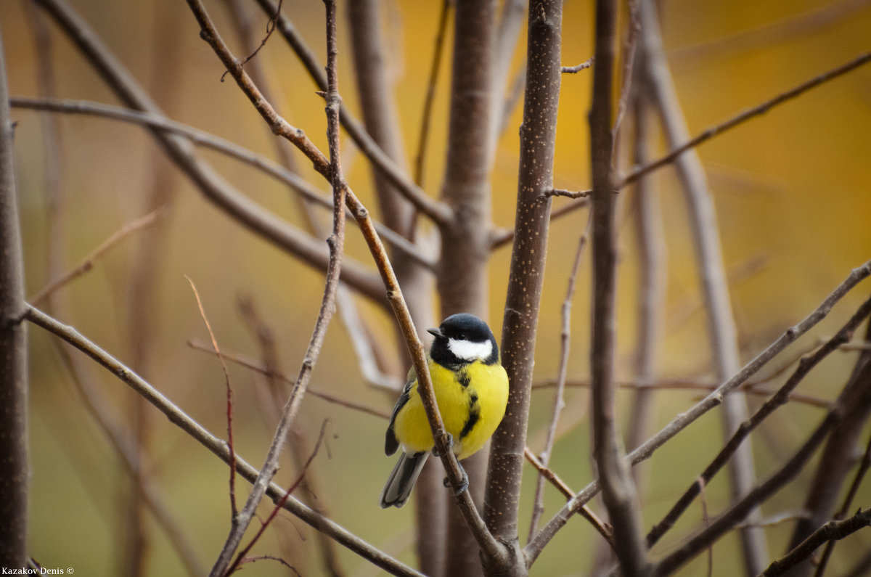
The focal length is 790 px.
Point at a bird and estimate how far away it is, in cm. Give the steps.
Pixel: (454, 397)
Endpoints: (382, 508), (488, 326)
Size in the image = sqrt((488 - 382)^2 + (508 - 326)^2) = 211 px
True size: about 11.5 cm
Depth = focal length * true size / size in the image = 790 * 11.5 / 211 = 43.1 cm
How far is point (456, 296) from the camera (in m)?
0.431
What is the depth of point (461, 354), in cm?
44.5
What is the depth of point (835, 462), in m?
0.345
